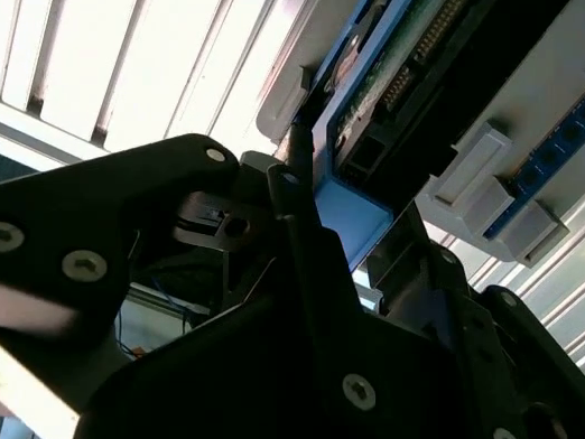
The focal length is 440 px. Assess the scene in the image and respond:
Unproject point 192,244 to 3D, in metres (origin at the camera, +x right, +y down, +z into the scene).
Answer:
(-0.023, 0.006, 0.104)

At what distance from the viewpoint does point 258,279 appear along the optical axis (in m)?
0.096

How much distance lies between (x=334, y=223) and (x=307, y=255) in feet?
0.115

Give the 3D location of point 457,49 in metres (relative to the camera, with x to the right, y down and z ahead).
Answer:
(0.037, -0.038, 0.096)

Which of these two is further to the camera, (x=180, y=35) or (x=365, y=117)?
(x=180, y=35)

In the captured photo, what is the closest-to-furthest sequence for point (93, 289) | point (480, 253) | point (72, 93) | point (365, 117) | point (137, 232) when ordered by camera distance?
point (93, 289)
point (137, 232)
point (365, 117)
point (72, 93)
point (480, 253)

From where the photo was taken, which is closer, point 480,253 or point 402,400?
point 402,400

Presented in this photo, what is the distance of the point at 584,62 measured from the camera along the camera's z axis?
0.768ft

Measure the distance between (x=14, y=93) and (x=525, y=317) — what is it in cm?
29.3

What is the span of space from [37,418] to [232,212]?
0.176 ft

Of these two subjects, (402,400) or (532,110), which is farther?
(532,110)

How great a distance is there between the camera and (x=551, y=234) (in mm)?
269

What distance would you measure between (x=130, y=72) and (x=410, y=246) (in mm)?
207

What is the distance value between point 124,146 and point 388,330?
0.803 ft

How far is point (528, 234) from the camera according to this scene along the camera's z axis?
277mm

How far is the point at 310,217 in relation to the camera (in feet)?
0.324

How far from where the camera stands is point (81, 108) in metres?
0.271

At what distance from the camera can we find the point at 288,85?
24.8 centimetres

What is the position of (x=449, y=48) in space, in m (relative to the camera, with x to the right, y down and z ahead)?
(0.035, -0.038, 0.096)

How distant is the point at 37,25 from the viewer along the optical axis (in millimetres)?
246

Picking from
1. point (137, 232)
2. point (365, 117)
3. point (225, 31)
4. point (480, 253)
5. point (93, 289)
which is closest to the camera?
point (93, 289)

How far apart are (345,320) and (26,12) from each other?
262 millimetres

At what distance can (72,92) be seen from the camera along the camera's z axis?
0.266 m
